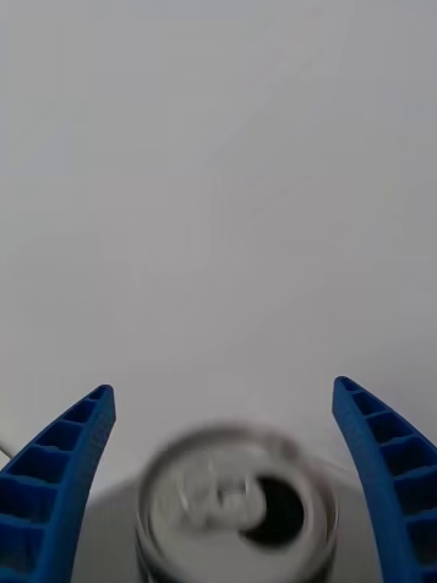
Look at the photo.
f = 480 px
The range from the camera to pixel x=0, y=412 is 20 inches.
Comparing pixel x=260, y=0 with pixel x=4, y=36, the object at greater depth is pixel x=4, y=36.
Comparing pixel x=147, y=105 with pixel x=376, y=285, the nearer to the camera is pixel x=376, y=285.
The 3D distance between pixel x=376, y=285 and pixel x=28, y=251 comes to 10 inches.
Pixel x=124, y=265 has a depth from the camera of 11 inches.
